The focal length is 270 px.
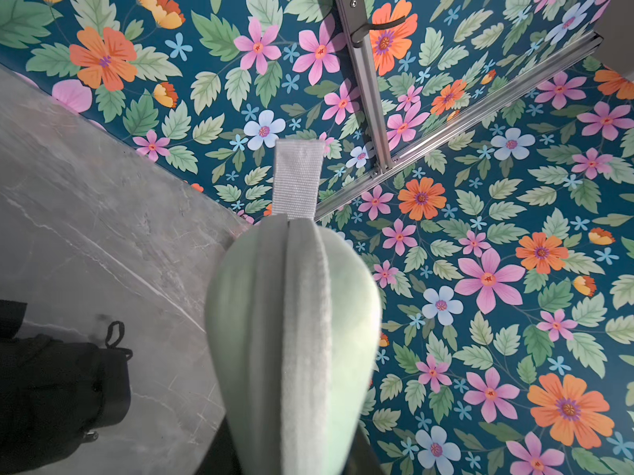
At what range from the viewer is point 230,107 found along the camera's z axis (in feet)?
1.500

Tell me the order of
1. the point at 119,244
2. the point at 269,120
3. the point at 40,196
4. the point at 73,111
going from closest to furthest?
the point at 40,196, the point at 119,244, the point at 73,111, the point at 269,120

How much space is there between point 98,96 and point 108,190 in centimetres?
13.7

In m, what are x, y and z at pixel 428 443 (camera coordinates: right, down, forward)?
(0.253, 0.443, 0.629)

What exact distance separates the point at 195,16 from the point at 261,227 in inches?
15.52

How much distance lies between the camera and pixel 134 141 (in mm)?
423

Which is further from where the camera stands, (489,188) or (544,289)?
(489,188)

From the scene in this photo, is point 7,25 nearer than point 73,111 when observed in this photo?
Yes

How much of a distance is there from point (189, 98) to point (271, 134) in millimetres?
171

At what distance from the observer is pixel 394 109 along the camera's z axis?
0.633m

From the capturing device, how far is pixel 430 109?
2.272 ft

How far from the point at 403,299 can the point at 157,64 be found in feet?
2.297

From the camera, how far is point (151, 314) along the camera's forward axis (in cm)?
30.5

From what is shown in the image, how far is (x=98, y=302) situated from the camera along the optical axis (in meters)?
0.252

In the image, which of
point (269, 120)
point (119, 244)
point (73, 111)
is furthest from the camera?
point (269, 120)

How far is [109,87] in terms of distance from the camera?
13.80 inches

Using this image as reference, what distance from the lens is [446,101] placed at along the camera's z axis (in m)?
0.694

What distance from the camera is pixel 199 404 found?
1.020 feet

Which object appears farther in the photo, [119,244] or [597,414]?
[597,414]

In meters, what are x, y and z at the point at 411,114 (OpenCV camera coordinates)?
(0.229, -0.283, 0.678)

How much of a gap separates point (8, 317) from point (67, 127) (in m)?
0.272

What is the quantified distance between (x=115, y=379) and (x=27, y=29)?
37.5 centimetres

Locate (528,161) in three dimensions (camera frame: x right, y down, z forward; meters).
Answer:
(0.526, -0.178, 0.721)
